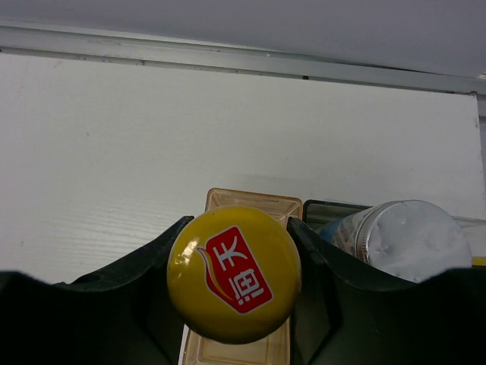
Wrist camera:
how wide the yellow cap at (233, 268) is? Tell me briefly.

Roughly 3.5 centimetres.

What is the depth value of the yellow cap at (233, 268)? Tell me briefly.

Roughly 7.4 centimetres from the viewpoint.

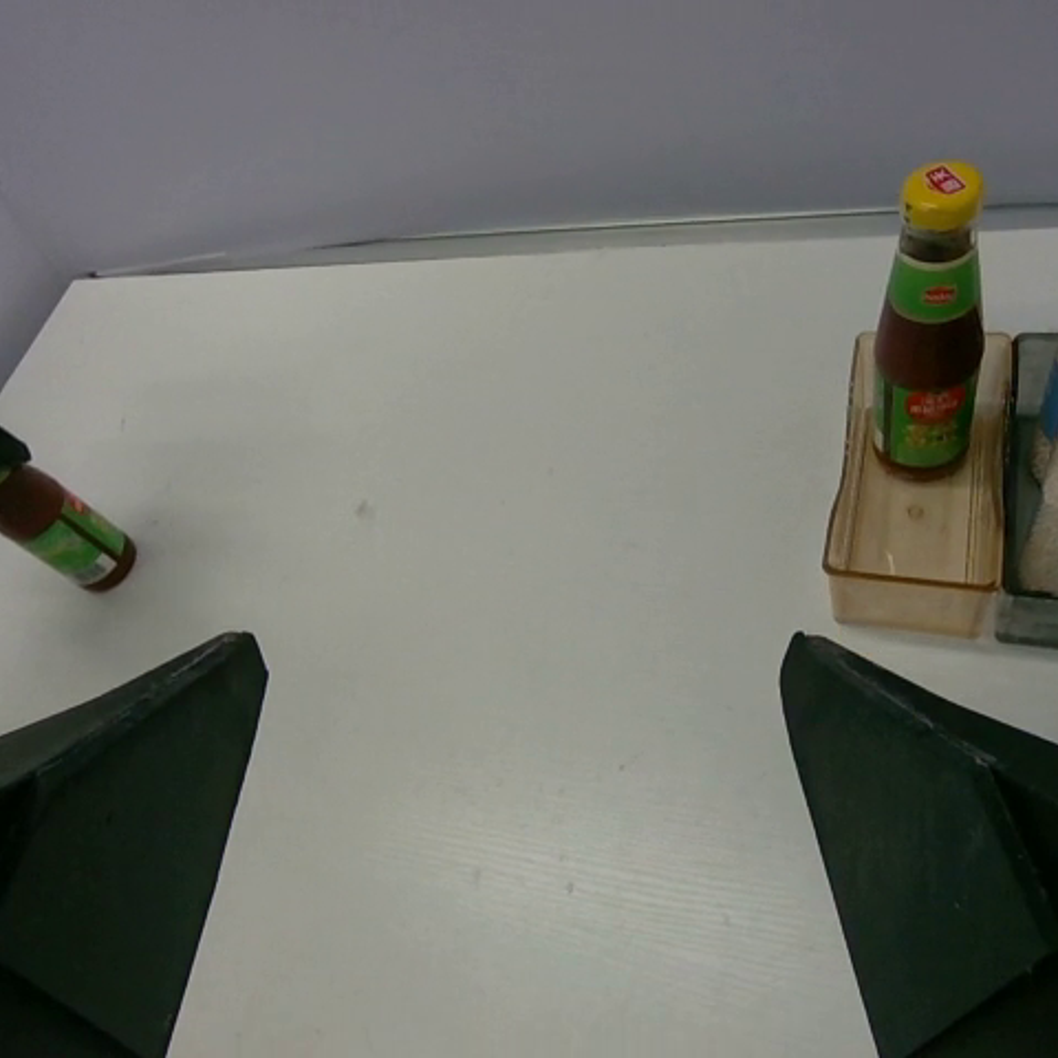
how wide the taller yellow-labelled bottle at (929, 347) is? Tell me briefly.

Roughly 4.7 centimetres.

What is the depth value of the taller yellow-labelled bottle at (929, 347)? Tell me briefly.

Roughly 41.8 centimetres from the viewpoint.

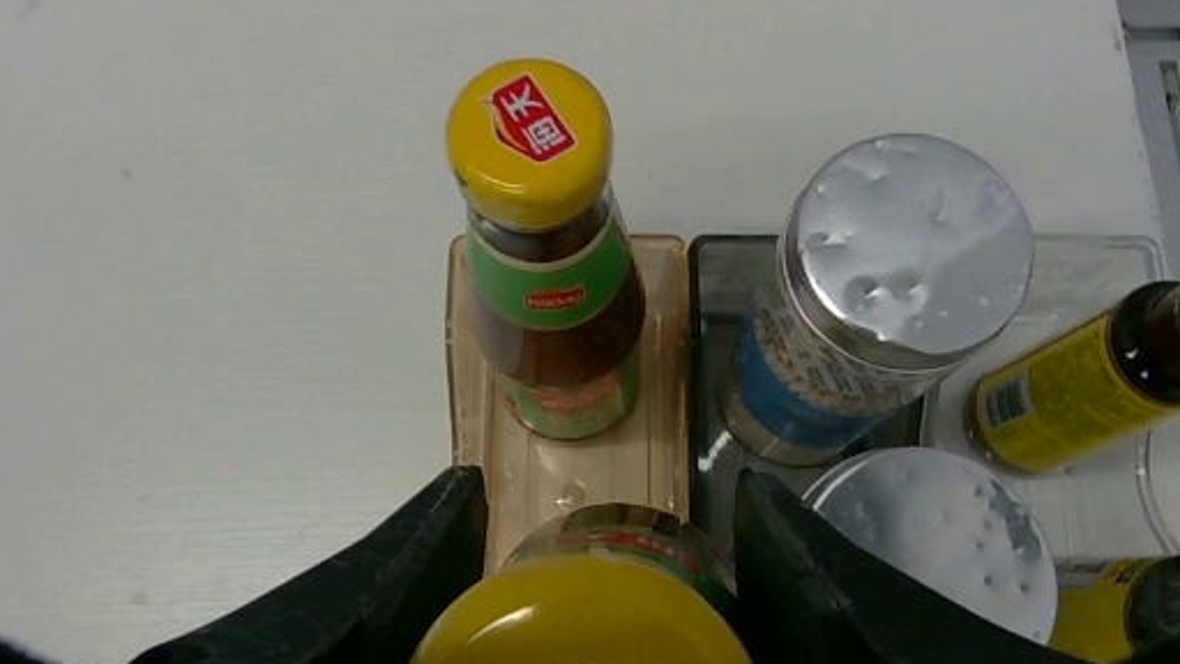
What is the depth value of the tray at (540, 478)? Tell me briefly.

Roughly 34.6 centimetres from the viewpoint.

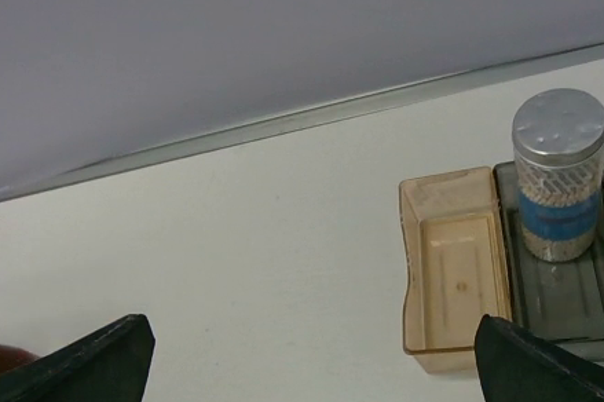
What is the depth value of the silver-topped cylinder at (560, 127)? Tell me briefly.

Roughly 34.7 centimetres from the viewpoint.

